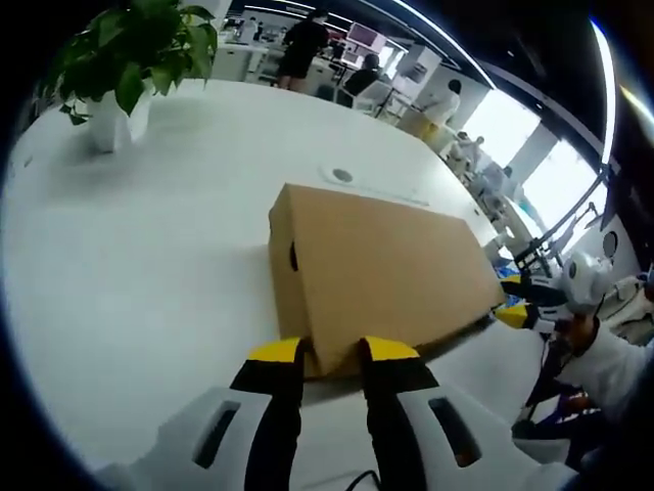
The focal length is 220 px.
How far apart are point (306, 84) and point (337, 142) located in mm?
2427

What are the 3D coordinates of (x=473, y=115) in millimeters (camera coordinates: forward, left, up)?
(3728, -3364, 3109)

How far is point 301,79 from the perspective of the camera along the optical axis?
1.98 m

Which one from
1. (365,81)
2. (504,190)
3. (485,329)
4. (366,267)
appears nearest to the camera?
(366,267)

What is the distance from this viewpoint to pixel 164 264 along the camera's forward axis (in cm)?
17.3

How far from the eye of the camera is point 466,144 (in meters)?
3.15

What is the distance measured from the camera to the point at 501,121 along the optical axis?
3.18m

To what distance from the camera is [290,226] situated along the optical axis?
0.15 meters

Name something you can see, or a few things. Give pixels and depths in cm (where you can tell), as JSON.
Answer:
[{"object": "potted plant", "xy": [128, 61]}, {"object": "round cable port", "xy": [342, 175]}, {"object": "white table", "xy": [123, 276]}, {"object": "cardboard shoe box", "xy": [383, 271], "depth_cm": 15.8}]

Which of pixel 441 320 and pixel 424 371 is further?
pixel 441 320

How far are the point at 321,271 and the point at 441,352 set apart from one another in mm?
238

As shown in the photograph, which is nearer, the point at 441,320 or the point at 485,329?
the point at 441,320

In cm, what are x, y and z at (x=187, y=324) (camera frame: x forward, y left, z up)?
(15.4, 13.6, -7.5)

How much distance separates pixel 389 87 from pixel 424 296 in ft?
9.71

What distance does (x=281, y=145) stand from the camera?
0.40 metres

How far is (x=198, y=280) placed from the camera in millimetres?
184

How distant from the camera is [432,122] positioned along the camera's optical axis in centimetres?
272.4

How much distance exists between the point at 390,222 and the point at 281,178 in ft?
0.69
